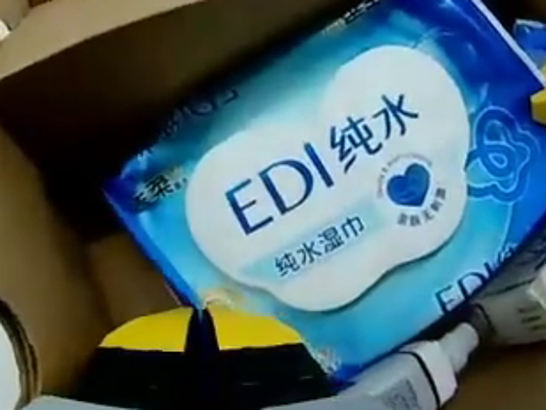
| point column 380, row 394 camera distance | 11.3cm |
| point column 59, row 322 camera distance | 9.4cm |
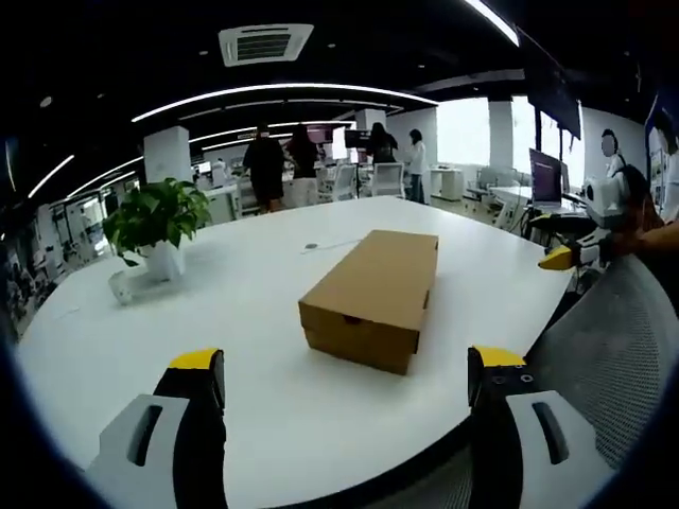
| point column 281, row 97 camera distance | 429.4cm |
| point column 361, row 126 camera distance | 625.5cm |
